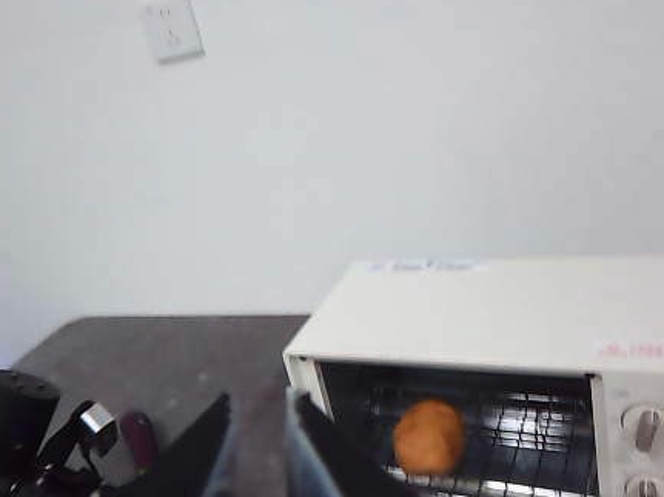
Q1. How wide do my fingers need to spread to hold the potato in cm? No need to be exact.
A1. about 7 cm

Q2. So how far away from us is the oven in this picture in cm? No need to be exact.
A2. about 68 cm

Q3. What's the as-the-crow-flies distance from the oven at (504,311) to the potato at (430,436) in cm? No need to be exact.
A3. about 14 cm

